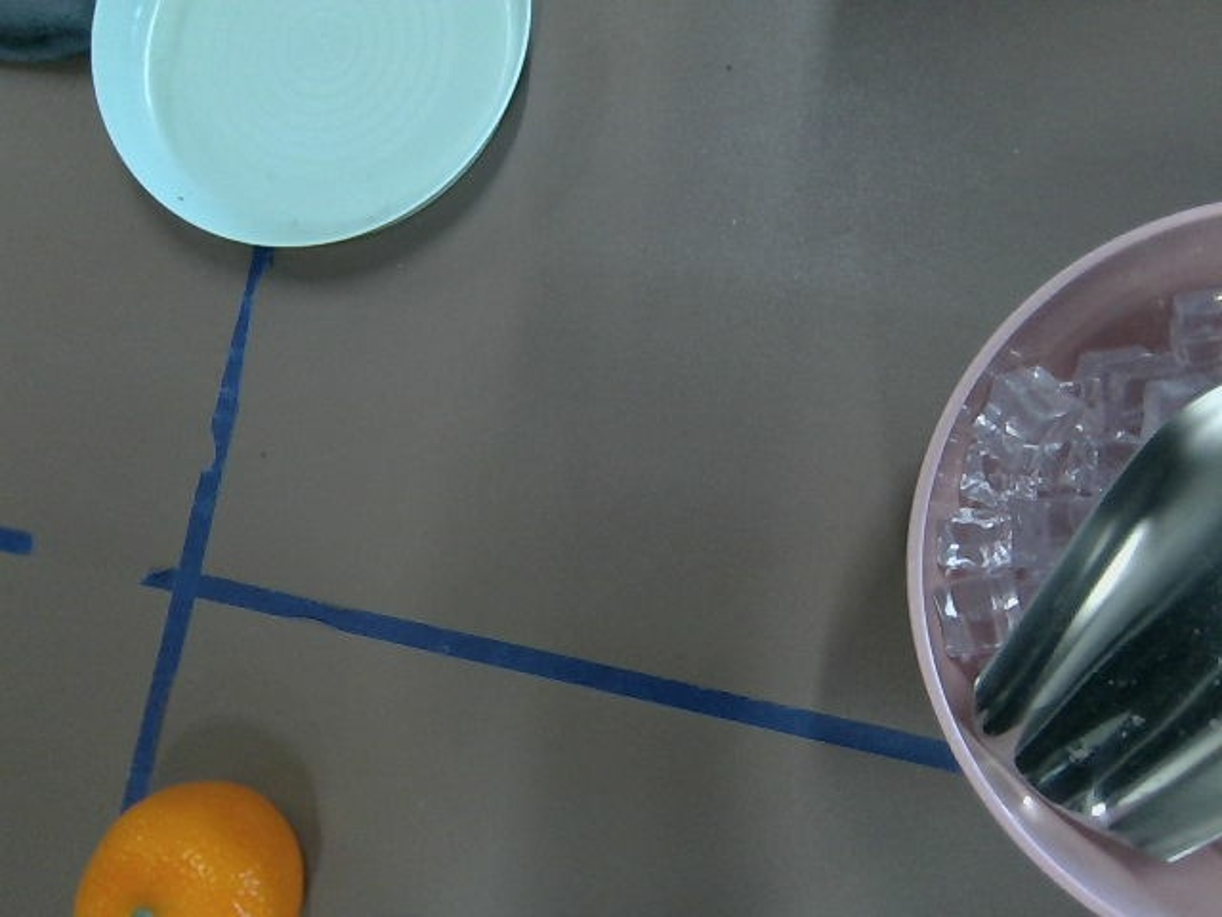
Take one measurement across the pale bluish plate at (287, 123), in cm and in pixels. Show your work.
Actual size ≈ 16.6 cm
Opposite edges: (105, 123), (497, 123)
Apparent size = 497 − 105 = 392 px
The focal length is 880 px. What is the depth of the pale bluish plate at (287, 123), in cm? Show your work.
Distance from the camera = focal length × actual size / apparent size = 880 × 16.6 / 392 = 37.3 cm
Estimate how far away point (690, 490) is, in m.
0.337
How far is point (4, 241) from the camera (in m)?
0.385
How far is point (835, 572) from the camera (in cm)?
32.7
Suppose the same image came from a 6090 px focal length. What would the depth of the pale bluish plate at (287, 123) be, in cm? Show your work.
Distance from the camera = focal length × actual size / apparent size = 6090 × 16.6 / 392 = 257.9 cm
